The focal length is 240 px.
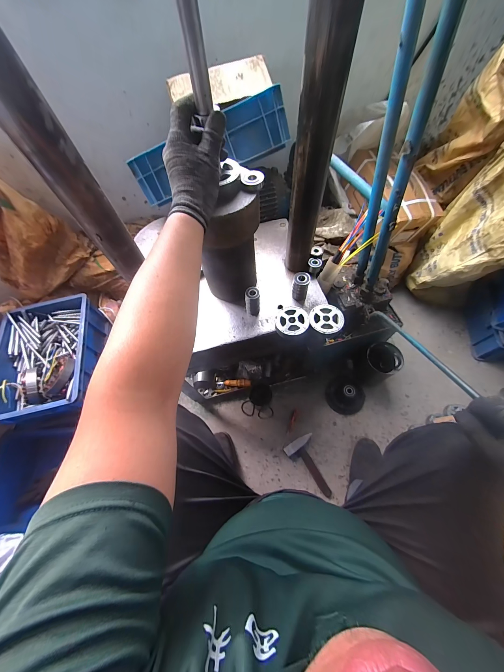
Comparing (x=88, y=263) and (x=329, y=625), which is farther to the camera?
(x=88, y=263)

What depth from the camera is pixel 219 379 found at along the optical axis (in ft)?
3.196

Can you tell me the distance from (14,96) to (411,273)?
48.81 inches

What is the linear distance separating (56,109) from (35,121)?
26.91 inches

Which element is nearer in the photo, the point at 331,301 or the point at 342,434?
the point at 331,301

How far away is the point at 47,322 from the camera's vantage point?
2.893ft

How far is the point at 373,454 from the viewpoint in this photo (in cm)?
79.1

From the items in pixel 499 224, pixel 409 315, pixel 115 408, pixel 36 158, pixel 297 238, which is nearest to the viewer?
pixel 115 408

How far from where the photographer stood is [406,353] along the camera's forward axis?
103.2 cm

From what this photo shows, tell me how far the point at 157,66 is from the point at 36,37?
11.28 inches

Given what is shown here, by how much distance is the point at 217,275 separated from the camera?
54.1cm

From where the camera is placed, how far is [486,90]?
2.299ft

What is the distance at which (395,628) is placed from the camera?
0.223 metres

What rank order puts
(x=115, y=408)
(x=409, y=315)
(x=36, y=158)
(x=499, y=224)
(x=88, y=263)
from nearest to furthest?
(x=115, y=408) < (x=36, y=158) < (x=499, y=224) < (x=88, y=263) < (x=409, y=315)

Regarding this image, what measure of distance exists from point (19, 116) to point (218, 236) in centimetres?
27.1

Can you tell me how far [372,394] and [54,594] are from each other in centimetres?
97.1

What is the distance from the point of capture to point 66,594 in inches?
5.67

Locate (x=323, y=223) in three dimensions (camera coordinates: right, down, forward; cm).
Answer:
(27.8, -43.4, 91.4)

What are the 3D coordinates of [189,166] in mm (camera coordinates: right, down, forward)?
(-84, -227, 317)

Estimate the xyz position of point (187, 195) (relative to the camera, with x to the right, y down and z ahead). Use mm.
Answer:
(-89, -194, 328)

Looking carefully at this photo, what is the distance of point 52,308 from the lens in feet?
2.964

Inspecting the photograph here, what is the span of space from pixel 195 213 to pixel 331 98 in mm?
256

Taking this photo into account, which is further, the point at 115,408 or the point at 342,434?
the point at 342,434
